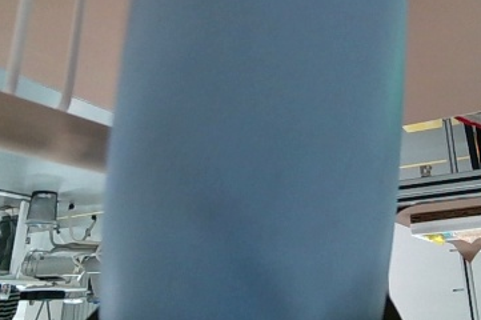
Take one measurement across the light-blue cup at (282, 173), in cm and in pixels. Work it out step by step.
Actual size ≈ 5.9 cm
Edge pixels: (108, 160), (397, 182)
Size in pixels = sqrt((397 - 108)^2 + (182 - 160)^2) = 290 px
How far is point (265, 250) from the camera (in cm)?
9.1
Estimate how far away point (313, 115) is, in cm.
9.3
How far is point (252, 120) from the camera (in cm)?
9.1
